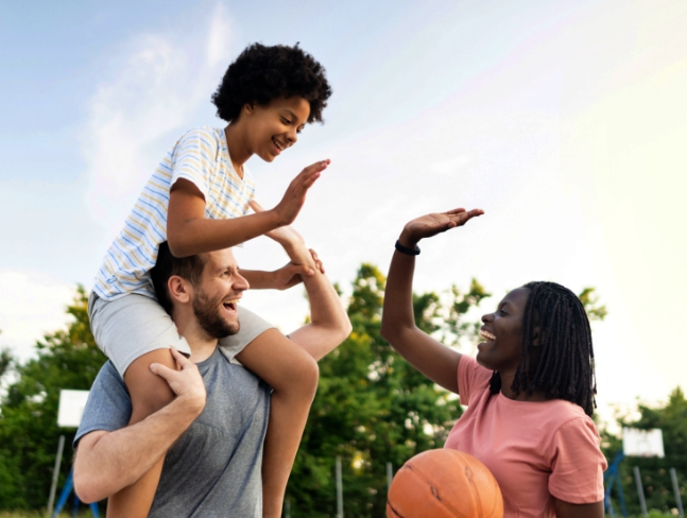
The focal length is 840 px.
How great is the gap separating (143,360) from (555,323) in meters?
1.22

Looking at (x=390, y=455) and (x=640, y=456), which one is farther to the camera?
(x=640, y=456)

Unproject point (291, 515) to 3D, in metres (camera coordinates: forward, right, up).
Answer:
(32.84, -2.05, -10.10)

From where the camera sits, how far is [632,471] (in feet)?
141

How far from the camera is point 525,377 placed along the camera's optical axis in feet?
8.29

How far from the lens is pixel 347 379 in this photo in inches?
1346

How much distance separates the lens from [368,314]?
38.3 metres

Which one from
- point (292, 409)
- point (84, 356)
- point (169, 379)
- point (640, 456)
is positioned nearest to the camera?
point (169, 379)

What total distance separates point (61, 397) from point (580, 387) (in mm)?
27987

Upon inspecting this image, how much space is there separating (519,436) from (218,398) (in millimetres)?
875

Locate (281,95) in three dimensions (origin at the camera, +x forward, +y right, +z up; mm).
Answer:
(3124, -227, 602)

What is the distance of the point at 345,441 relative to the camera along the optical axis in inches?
1345

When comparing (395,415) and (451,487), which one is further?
(395,415)

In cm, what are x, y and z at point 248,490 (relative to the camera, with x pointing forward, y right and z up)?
(239, -27, -66)

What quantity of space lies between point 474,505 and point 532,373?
49cm

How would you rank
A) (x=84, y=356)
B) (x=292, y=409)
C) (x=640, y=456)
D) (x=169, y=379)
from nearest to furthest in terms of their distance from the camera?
(x=169, y=379) < (x=292, y=409) < (x=84, y=356) < (x=640, y=456)

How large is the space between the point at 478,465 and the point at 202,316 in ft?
3.00

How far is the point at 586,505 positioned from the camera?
89.2 inches

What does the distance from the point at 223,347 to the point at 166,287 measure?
0.91 ft

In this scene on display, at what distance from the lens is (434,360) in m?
3.09

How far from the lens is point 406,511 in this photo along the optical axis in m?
2.32

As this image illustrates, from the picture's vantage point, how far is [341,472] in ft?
110

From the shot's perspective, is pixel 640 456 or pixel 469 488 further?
pixel 640 456
